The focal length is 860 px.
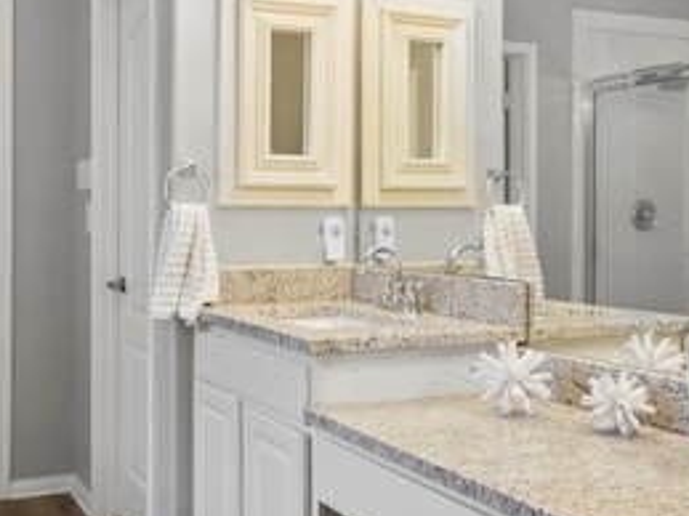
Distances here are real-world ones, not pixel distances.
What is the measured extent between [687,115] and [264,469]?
117 centimetres

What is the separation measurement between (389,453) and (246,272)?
1117 millimetres

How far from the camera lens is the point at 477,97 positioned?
2339 millimetres

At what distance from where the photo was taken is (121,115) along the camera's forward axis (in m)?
3.20

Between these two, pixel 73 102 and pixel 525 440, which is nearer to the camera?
pixel 525 440

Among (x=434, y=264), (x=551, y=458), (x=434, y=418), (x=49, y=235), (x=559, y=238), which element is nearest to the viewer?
(x=551, y=458)

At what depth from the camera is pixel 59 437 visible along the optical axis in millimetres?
3556

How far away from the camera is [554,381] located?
80.2 inches

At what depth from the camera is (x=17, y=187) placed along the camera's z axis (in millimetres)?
3443

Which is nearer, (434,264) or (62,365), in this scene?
(434,264)

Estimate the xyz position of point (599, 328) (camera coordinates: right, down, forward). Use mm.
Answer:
(535, 154, 2013)

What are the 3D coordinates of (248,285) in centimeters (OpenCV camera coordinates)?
(-30, 9, 259)

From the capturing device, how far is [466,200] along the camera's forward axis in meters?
2.41

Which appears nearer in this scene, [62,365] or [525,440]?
[525,440]

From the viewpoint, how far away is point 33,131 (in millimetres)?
3478

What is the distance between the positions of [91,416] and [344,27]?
5.77ft

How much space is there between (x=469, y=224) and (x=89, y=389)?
1761 mm

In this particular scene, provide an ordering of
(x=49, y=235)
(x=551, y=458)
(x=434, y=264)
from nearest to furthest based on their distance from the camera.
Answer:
(x=551, y=458) < (x=434, y=264) < (x=49, y=235)

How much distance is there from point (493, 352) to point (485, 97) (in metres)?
0.66

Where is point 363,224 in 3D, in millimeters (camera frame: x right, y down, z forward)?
(45, -104, 2774)

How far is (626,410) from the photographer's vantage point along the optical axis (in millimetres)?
1716

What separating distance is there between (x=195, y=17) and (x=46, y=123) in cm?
130

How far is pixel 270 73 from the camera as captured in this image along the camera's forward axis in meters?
2.63
